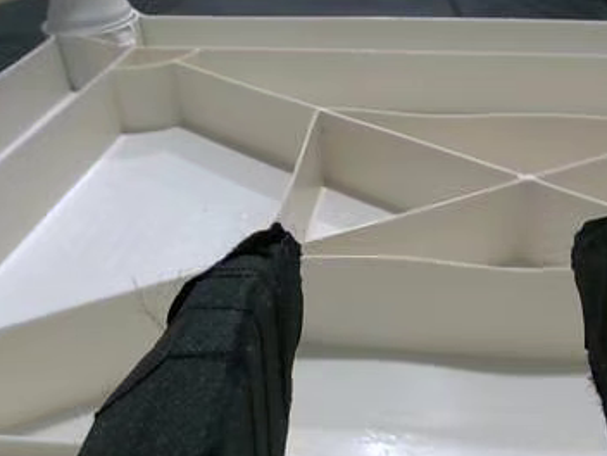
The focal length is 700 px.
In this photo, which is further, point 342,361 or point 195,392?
point 342,361

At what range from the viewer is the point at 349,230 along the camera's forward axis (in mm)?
202

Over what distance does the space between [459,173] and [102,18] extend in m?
0.230

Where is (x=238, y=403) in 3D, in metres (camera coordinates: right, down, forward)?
(-0.006, 0.017, 0.070)

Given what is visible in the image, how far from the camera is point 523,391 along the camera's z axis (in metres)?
0.182

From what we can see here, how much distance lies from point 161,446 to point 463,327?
14.2 centimetres

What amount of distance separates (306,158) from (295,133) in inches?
1.48

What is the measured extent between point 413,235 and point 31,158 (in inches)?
6.19

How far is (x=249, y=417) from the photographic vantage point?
7.3cm

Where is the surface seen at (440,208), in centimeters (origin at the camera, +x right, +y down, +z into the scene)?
(4.2, -0.6, 20.8)

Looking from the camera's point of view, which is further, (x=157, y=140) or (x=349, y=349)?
(x=157, y=140)

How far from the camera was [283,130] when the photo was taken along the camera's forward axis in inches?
11.70

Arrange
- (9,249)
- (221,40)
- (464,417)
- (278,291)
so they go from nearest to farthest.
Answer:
1. (278,291)
2. (464,417)
3. (9,249)
4. (221,40)

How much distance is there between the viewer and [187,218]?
0.272 m

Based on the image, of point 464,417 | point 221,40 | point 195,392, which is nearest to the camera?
point 195,392

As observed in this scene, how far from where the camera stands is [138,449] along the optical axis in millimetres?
64

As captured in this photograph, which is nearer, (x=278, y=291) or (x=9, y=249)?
(x=278, y=291)

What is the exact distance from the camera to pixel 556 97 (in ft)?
1.014

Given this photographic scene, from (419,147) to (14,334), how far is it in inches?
5.57

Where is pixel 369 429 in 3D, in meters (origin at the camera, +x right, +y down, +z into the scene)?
(0.017, 0.050, 0.177)

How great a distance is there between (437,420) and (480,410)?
0.012 meters

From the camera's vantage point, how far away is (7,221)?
0.261 metres

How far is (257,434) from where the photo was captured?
0.076 metres
